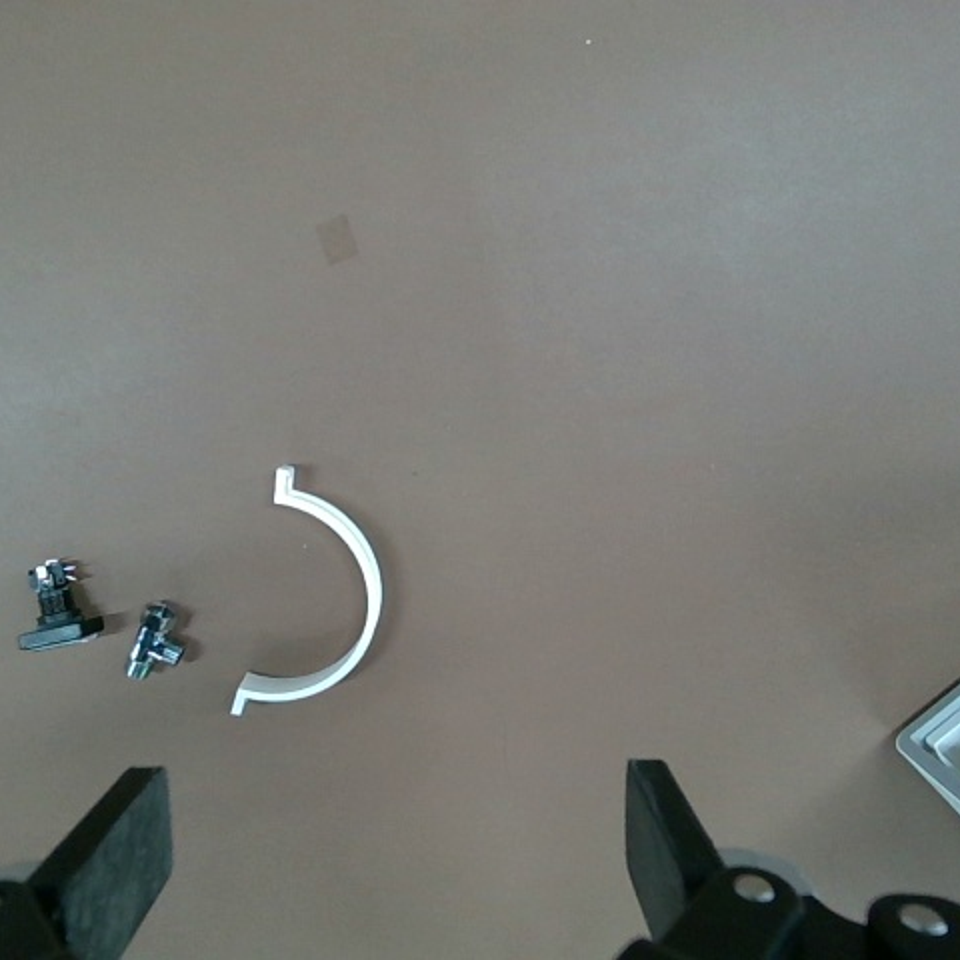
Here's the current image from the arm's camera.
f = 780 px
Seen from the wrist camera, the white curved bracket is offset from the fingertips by 13.3cm left.
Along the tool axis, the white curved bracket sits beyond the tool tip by 40.3cm.
